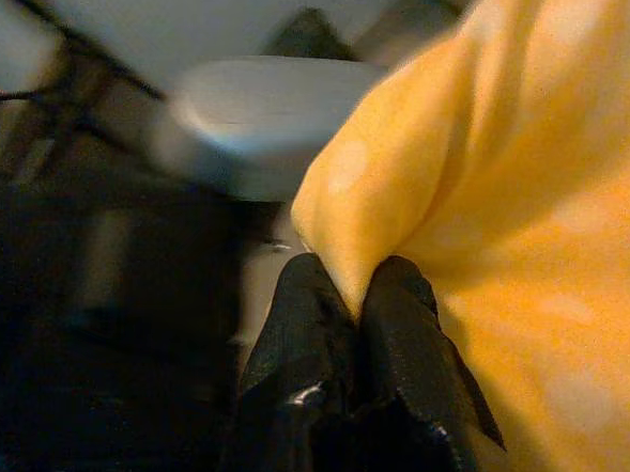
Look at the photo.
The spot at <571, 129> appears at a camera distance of 9 cm.
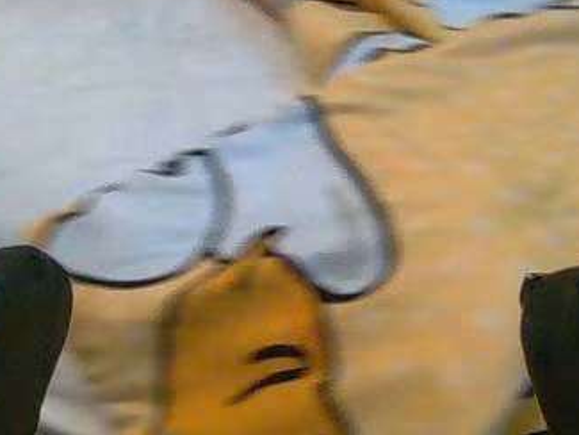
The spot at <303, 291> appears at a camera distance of 33 cm.
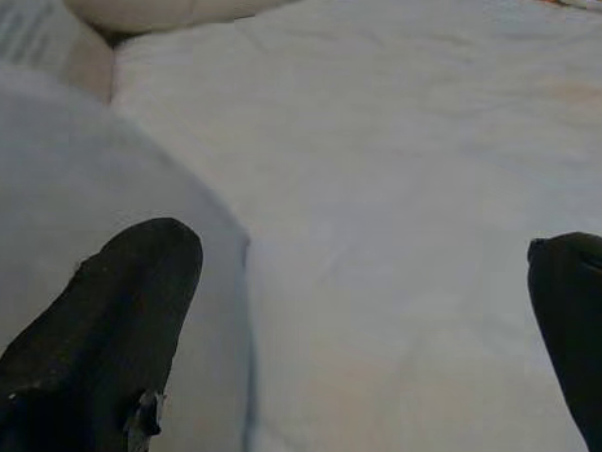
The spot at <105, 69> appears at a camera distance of 83 cm.
